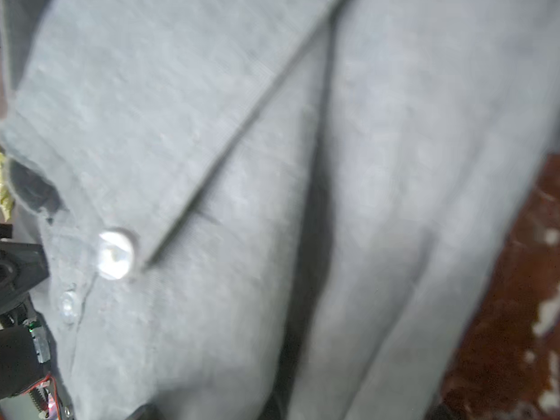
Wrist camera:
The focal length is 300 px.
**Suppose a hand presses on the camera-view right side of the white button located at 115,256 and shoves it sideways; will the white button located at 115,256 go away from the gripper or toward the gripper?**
away from the gripper

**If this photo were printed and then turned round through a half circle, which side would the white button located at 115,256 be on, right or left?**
right

